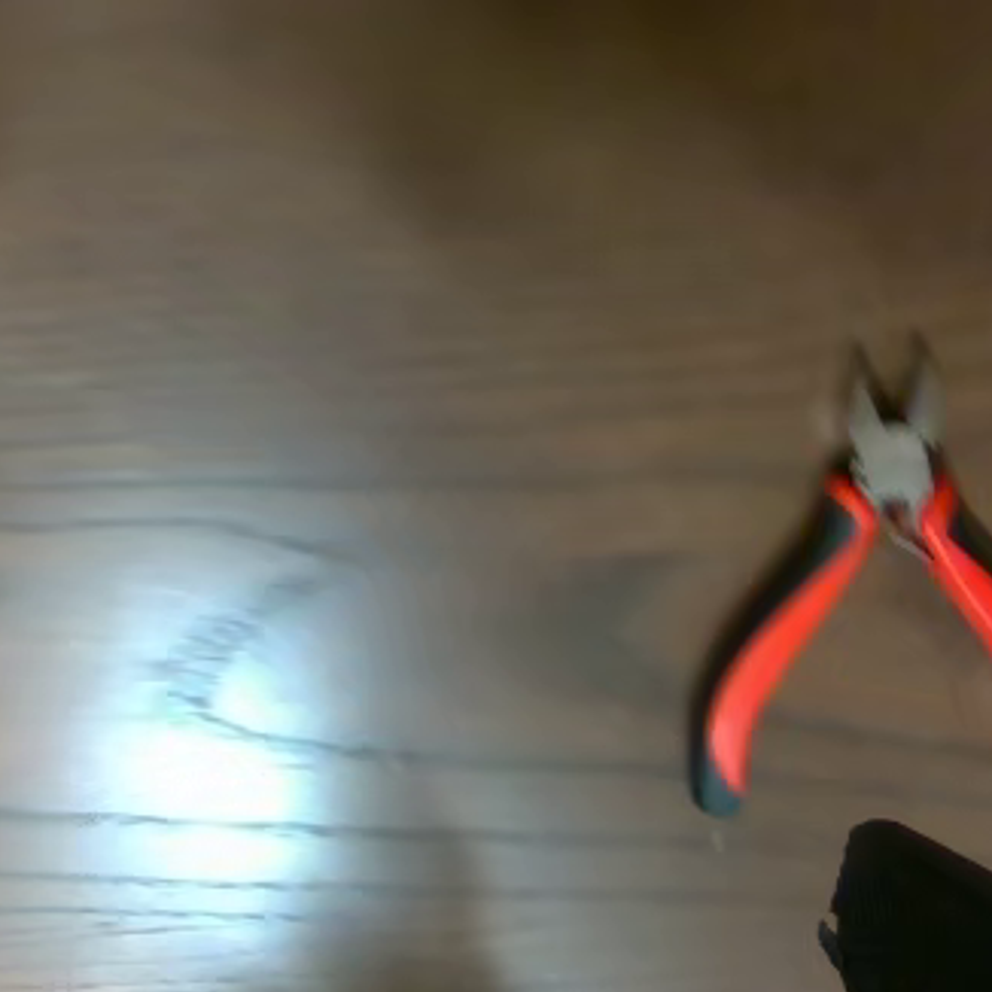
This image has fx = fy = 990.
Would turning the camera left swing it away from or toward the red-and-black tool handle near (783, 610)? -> away from
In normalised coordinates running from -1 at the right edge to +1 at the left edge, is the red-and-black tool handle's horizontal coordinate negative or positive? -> negative
